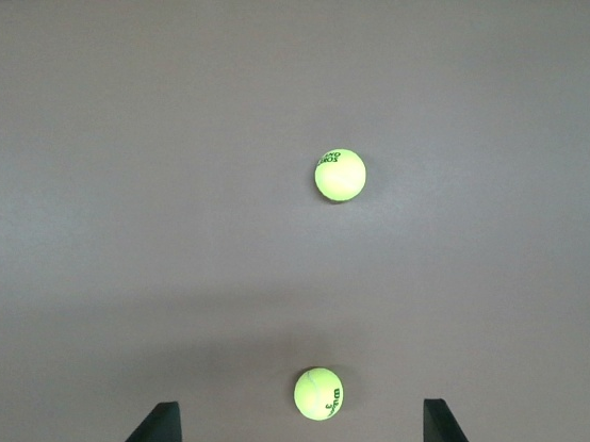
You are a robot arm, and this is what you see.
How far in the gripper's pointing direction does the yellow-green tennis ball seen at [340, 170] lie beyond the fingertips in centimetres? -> 37.3
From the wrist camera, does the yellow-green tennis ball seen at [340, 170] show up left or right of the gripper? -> right
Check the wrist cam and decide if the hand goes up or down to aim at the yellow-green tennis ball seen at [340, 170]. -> up
